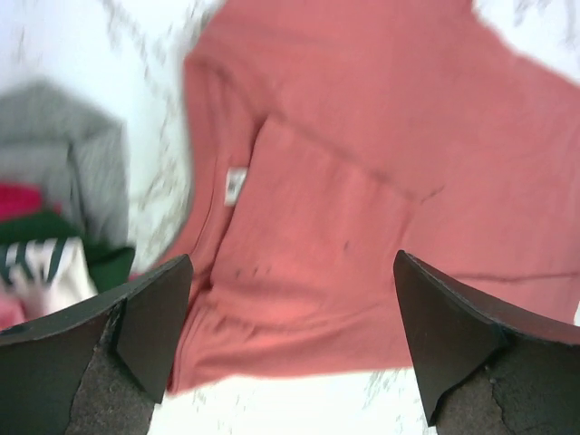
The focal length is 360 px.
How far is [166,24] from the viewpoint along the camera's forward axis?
0.797ft

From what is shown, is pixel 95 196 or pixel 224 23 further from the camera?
pixel 224 23

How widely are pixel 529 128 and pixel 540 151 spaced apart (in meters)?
0.041

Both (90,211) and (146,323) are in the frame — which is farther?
(90,211)

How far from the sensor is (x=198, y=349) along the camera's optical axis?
292 millimetres

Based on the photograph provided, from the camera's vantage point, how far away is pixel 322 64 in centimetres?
29.9

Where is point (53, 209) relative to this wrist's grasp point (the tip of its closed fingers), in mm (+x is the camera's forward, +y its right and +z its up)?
(45, -132, 24)

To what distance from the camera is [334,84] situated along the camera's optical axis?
307 millimetres

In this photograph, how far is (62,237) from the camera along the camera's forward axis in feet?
0.634

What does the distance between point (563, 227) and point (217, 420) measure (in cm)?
52.4

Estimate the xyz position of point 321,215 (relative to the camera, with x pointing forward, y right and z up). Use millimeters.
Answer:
(323, 24, 3)

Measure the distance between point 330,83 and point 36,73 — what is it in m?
0.211

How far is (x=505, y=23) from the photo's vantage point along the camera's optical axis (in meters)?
0.388

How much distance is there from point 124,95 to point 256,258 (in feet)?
0.514

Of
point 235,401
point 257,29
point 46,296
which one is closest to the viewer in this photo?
point 46,296

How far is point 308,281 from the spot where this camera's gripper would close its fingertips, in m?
0.185

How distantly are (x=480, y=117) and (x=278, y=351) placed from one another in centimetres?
33.2

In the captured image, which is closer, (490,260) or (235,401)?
(235,401)

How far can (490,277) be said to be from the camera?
1.479 feet

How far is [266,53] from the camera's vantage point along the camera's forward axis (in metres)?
0.277

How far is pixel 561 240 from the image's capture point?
51.1 centimetres

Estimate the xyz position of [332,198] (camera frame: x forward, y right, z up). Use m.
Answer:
(0.326, 0.034, 0.018)

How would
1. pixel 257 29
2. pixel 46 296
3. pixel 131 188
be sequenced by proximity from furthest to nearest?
pixel 257 29 → pixel 131 188 → pixel 46 296

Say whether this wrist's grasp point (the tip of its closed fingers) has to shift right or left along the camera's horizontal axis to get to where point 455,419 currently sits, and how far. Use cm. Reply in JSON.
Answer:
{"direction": "right", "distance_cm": 4.4}

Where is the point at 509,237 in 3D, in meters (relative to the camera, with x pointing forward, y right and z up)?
(0.455, 0.277, -0.024)

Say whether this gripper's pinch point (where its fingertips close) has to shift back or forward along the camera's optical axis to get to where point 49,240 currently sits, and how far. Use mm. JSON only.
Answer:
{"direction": "forward", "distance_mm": 39}

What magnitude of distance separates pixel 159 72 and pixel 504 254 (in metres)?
0.445
